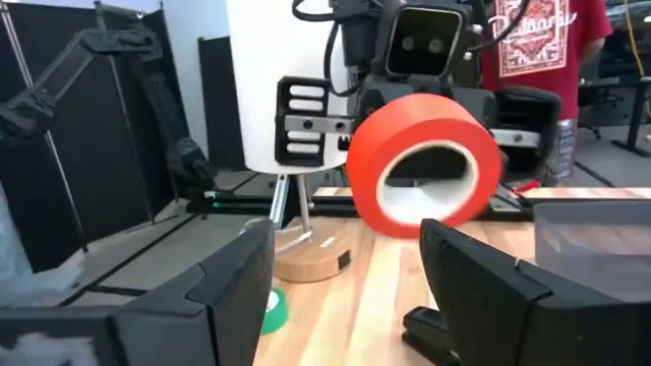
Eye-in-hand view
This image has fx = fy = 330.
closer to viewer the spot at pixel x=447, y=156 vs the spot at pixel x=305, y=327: the spot at pixel x=447, y=156
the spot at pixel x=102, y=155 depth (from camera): 2.9 metres
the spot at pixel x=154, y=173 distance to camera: 3.4 metres
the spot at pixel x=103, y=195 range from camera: 3.0 metres
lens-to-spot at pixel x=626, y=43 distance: 3.4 metres
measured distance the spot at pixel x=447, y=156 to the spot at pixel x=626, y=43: 4.7 metres
